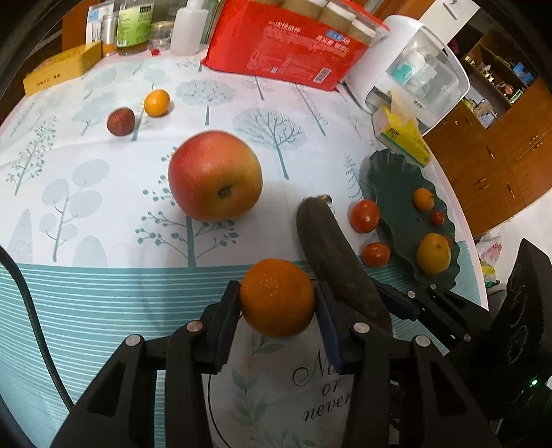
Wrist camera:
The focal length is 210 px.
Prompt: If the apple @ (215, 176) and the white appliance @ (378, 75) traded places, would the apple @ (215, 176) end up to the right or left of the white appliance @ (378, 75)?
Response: right

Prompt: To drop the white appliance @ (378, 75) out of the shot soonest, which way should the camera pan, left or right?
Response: left

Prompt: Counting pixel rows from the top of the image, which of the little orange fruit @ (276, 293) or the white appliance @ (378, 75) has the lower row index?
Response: the white appliance

